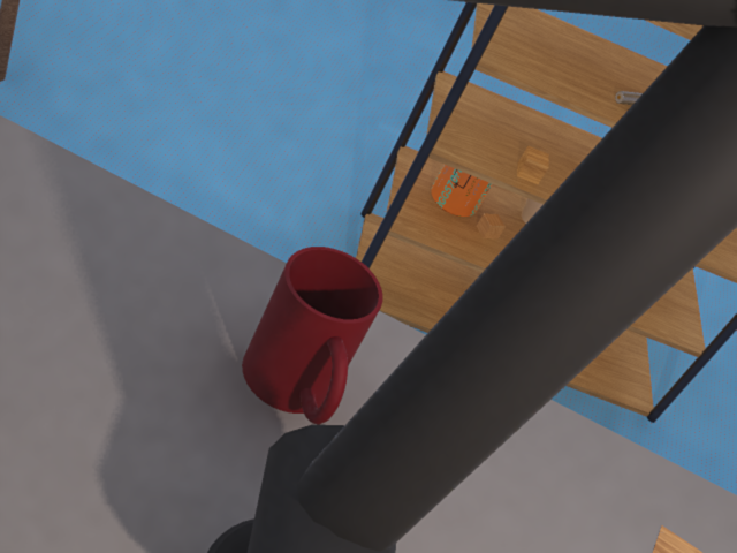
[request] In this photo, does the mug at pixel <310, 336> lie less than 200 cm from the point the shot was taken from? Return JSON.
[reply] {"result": true}
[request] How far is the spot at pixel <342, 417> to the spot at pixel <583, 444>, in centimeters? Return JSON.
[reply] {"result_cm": 19.6}
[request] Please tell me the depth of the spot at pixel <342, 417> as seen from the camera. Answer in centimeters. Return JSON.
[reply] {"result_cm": 75.2}
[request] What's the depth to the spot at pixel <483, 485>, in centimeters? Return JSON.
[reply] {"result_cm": 75.6}
